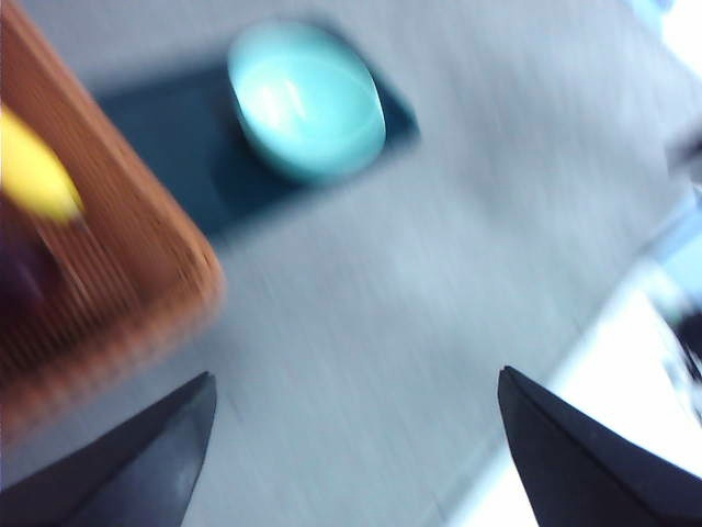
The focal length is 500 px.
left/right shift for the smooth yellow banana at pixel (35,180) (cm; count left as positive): 19
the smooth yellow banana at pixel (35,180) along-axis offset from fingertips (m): 0.19
